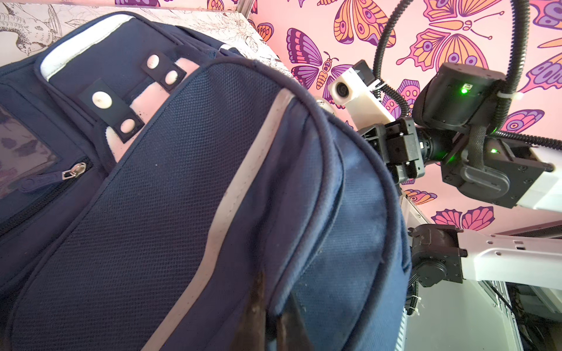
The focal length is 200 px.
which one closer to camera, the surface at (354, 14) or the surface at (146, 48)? the surface at (146, 48)
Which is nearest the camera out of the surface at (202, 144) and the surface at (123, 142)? the surface at (202, 144)
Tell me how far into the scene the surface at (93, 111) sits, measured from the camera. roughly 22 centimeters
